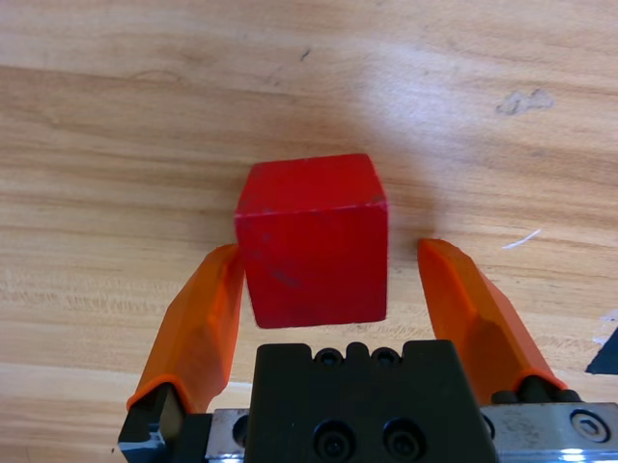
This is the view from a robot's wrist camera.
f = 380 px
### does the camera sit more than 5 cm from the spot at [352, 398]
yes

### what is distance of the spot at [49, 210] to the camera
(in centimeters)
Approximately 14.3 cm.

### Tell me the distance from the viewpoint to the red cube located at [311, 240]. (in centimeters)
10.0 cm from the camera.

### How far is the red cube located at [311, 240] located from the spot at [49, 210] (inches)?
Straight line: 4.3 in.

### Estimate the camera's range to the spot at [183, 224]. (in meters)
Maybe 0.145 m.

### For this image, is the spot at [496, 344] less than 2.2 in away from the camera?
no

